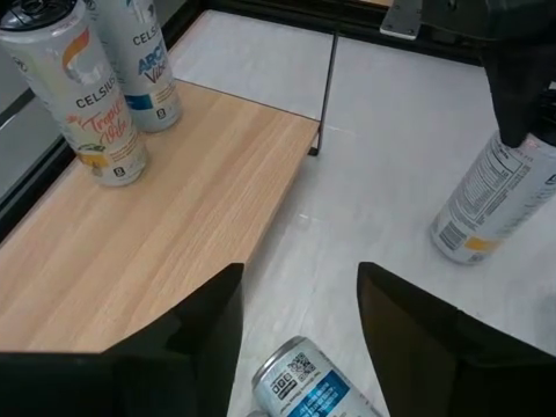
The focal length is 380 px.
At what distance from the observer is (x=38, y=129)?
161.5 cm

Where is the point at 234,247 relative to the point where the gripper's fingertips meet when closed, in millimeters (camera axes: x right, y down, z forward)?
(-42, 12, 202)

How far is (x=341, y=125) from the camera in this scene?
452mm

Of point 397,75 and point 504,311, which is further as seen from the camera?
point 397,75

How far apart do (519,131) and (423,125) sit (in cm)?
22.4

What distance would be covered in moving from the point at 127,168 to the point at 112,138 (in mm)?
39

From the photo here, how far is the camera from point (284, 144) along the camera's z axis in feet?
1.23

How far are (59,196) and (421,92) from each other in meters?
0.43

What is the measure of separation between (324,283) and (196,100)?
239mm

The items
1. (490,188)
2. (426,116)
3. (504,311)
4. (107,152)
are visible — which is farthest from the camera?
(426,116)

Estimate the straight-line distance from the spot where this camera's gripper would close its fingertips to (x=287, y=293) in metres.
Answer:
0.23

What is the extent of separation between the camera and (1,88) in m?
1.76

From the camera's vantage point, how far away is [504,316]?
1.073ft

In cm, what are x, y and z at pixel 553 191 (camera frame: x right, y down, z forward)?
(18.5, -1.1, 25.8)

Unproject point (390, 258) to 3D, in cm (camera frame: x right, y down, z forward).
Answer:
(10.6, 4.8, 35.7)

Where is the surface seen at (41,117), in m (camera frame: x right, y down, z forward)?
(-1.079, -0.414, 1.657)

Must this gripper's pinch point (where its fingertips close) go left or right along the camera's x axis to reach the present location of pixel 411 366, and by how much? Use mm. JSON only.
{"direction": "right", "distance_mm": 20}

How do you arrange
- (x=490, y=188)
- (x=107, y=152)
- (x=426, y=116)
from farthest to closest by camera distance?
(x=426, y=116) > (x=107, y=152) > (x=490, y=188)

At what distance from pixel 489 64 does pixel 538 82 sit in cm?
2.8

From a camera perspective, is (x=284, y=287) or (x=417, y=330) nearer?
(x=417, y=330)

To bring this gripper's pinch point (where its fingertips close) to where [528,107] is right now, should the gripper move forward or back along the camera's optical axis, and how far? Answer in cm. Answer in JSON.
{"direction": "forward", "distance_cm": 11.2}

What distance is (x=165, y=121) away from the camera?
0.37 metres

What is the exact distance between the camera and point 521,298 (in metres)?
0.34

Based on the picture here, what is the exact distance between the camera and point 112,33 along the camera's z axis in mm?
289

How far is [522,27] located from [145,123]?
310 millimetres

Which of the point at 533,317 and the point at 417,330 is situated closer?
the point at 417,330

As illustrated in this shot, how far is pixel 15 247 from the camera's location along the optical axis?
1.011 ft
